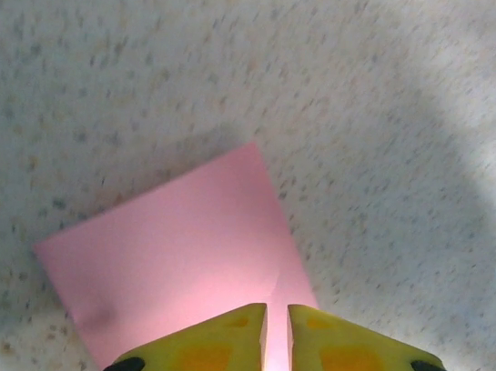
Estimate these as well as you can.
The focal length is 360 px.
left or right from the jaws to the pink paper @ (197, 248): Left
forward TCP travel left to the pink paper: 6cm
